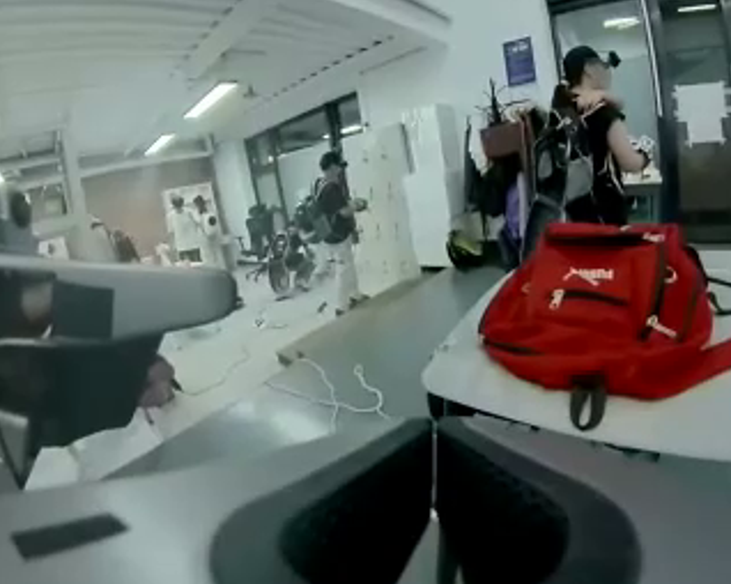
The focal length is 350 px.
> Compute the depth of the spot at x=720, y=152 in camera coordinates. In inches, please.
71.7 inches
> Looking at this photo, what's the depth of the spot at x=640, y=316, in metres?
0.390 metres
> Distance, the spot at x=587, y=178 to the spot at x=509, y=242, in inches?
64.2 inches
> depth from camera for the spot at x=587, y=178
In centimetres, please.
117.5 centimetres
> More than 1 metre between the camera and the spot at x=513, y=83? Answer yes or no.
Yes
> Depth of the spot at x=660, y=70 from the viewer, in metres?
1.904 metres
